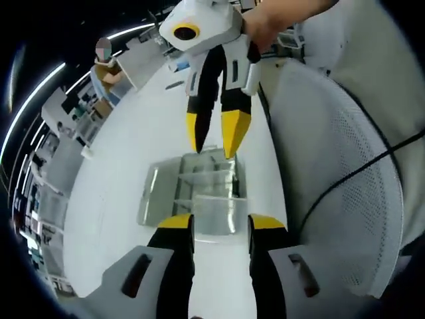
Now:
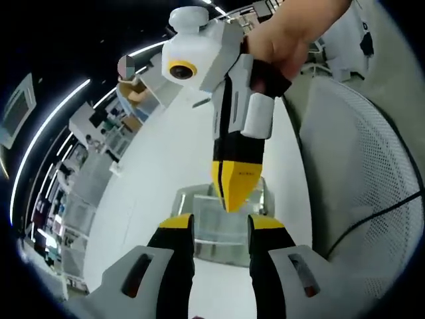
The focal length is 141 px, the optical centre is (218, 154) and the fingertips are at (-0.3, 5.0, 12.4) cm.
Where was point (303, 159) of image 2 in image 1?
[274, 141]
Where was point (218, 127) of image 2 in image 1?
[197, 87]
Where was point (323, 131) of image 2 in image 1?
[292, 113]
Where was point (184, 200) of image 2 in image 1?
[156, 175]
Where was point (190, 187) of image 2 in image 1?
[163, 161]
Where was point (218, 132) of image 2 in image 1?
[196, 91]
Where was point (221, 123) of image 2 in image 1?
[200, 83]
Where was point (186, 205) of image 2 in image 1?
[159, 179]
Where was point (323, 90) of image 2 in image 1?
[294, 74]
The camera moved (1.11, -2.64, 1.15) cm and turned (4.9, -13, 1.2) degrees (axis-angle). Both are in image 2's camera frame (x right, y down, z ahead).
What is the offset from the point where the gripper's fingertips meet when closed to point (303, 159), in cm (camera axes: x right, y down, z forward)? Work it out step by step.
In image 1: (274, 141)
Lens distortion: too large to triangulate
Estimated depth ≈ 28.8 cm
Right of the camera ≈ 19.9 cm
Down from the camera ≈ 1.3 cm
From the fingertips = (right, down, depth) − fingertips = (19.9, 1.3, 28.8) − (-0.3, 5.0, 12.4) = (20.2, -3.7, 16.4) cm
Between the fingers? no
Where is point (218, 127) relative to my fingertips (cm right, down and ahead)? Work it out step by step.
In image 1: (197, 87)
Lens distortion: too large to triangulate
Estimated depth ≈ 14.7 cm
Right of the camera = (x − centre x) × depth / focal length = (218 − 218) × 14.7 / 141 = 0.0 cm
Down from the camera = (y − centre y) × depth / focal length = (127 − 154) × 14.7 / 141 = -2.8 cm
From the fingertips = (right, down, depth) − fingertips = (0.0, -2.8, 14.7) − (-0.3, 5.0, 12.4) = (0.3, -7.8, 2.3) cm
Between the fingers? no
